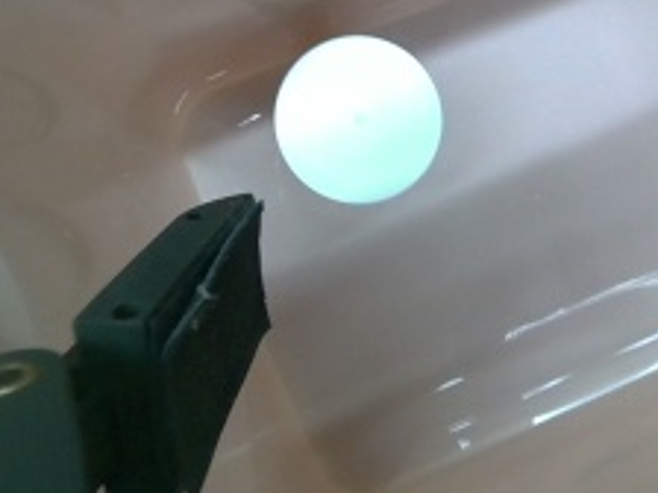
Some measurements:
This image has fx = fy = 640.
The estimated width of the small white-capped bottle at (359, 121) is four centimetres.
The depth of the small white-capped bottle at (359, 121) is fifteen centimetres.
